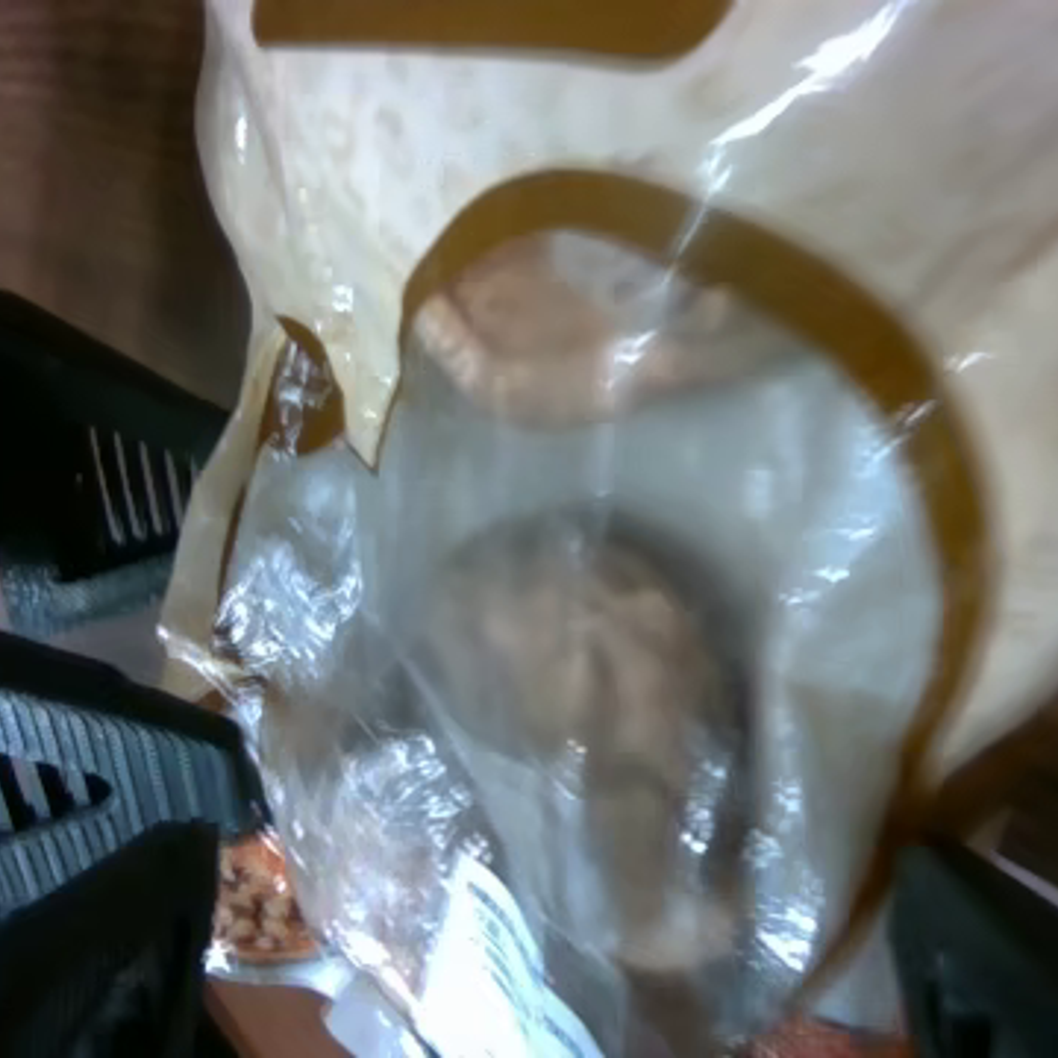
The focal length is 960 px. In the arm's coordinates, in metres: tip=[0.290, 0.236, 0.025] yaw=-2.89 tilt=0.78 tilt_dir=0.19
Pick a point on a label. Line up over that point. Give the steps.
Label: at (492, 1015)
Where the gripper would land: (639, 816)
Offset right in the image ≈ -0.018 m
Offset up in the image ≈ -0.038 m
Image right, in the arm's axes = (cos(yaw), sin(yaw)) = (cos(-2.89), sin(-2.89)) = (-0.969, -0.249)
Image up, in the arm's axes = (-sin(yaw), cos(yaw)) = (0.249, -0.969)
Move = offset right × image right + offset up × image up = -0.018 × (-0.969, -0.249) + (-0.038) × (0.249, -0.969) = (0.008, 0.041) m
New position = tip + move = (0.290, 0.236) + (0.008, 0.041) = (0.298, 0.277) m
Distance to move = √(0.008² + 0.041²) = 0.042 m
Lined up before the move (within 0.02 m)? 0.042 ≥ 0.02, so no
